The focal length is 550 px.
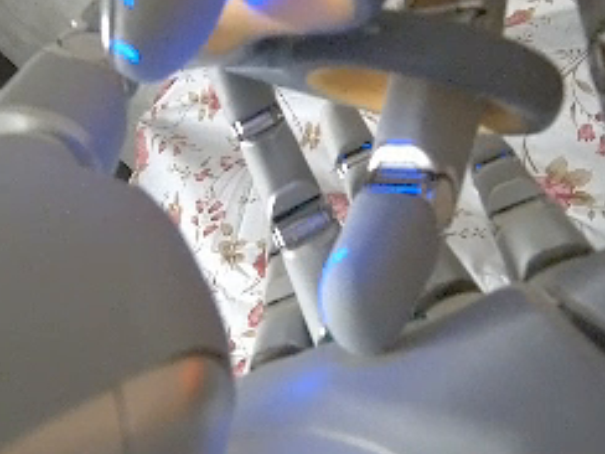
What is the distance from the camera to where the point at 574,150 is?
2.055 ft

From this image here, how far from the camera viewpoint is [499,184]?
14.1 cm

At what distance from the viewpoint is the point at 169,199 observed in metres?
0.864

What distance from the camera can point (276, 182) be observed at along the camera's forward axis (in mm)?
142

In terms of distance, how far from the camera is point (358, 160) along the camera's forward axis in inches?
6.21

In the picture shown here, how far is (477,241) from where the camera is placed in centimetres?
62.5

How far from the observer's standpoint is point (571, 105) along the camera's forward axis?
0.644 m

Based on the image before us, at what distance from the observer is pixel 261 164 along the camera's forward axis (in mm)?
145

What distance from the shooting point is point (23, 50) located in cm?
134.1
